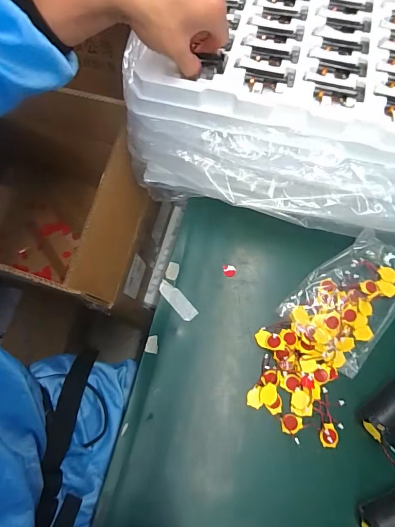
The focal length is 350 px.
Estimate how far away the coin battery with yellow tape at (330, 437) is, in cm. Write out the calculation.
Endpoints: (329, 422), (329, 448)
Real size: about 2.9 cm
Size in the image = 448 - 422 = 26 px
Distance = focal length * real size / size in the image = 350 * 2.9 / 26 = 39.0 cm
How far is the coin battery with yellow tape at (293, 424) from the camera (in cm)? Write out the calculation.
Endpoints: (280, 424), (303, 424)
Real size: about 2.6 cm
Size in the image = 303 - 280 = 23 px
Distance = focal length * real size / size in the image = 350 * 2.6 / 23 = 39.6 cm
